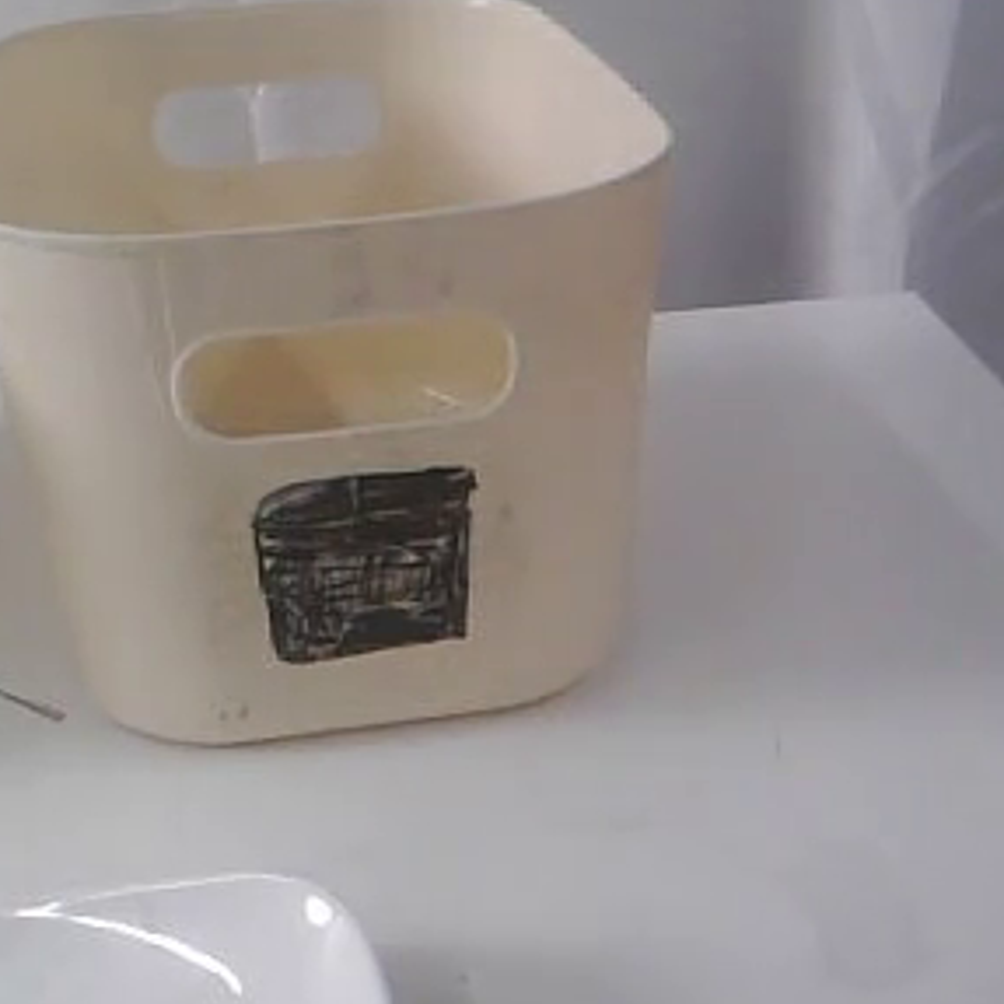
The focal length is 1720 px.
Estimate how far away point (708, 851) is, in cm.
41.3
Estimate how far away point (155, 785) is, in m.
0.452
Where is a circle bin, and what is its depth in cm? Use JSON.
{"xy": [327, 379], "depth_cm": 61.3}
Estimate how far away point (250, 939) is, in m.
0.388
